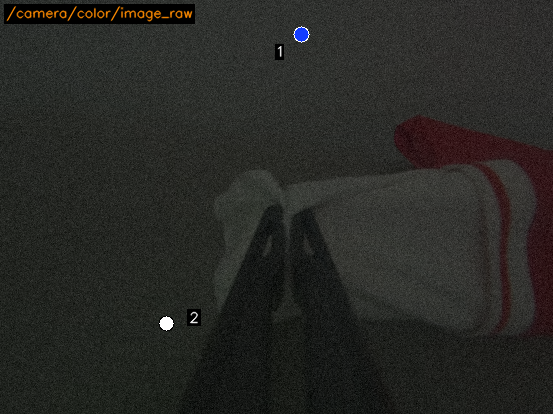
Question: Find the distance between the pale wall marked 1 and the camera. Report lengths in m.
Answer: 0.313 m.

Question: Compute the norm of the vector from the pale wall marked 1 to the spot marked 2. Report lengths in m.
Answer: 0.295 m.

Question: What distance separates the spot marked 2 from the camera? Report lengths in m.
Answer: 0.135 m.

